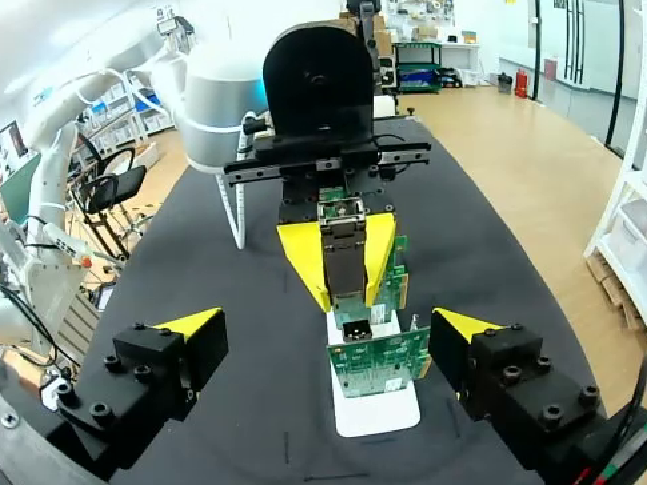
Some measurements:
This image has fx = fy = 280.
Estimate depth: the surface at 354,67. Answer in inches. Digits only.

5.8

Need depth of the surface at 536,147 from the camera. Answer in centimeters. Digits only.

192.4

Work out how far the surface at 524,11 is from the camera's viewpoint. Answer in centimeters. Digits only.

222.6

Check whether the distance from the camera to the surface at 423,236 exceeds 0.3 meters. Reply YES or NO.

YES.

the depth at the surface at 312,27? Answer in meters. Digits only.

0.125

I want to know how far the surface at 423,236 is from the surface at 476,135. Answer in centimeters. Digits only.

241.2

